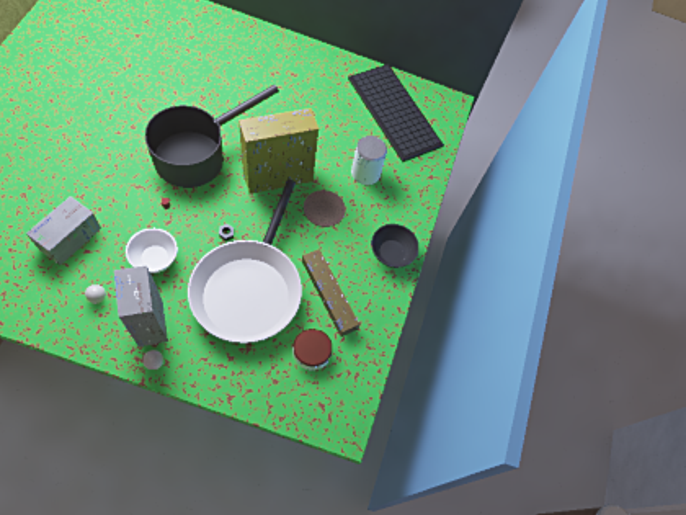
depth of the can at (312, 349)
I need it in metres. Answer in a sentence.
Answer: The can at (312, 349) lies at roughly 1.22 meters from the camera.
Quick one: depth of the box at (278, 149)? I need it in metres. Answer in a sentence.
Answer: In this image, the depth of the box at (278, 149) is roughly 1.29 meters.
Estimate depth: pixel (399, 239). I need it in metres. Answer in a sentence.
Answer: Looking through the camera, pixel (399, 239) is about 1.39 meters away.
In this picture, how far from the camera is the keyboard at (396, 113)? I need it in metres. Answer in a sentence.
Answer: Measured from the camera, the keyboard at (396, 113) is 1.56 meters away.
Depth of pixel (276, 272) from the viewer? I need it in metres. Answer in a sentence.
Answer: From the lens, pixel (276, 272) is about 1.32 meters away.
I'd like to know how much farther pixel (484, 129) is than pixel (530, 393) from where the camera is. I need it in metres. Answer in a sentence.
Answer: Relative to pixel (530, 393), pixel (484, 129) is further back by 1.81 meters.
For this image, is pixel (152, 259) less than 0.72 meters away from the camera? Answer yes or no.
Answer: No.
